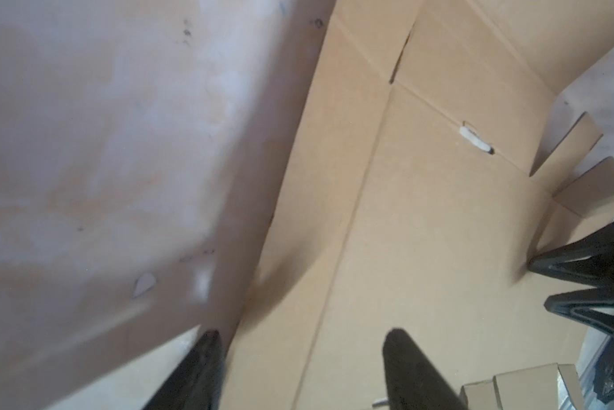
State the distance between the gripper fingertips and the box at pixel (419, 207). [centimeters] Roughly is fine. Leave out the unit.
=> 9
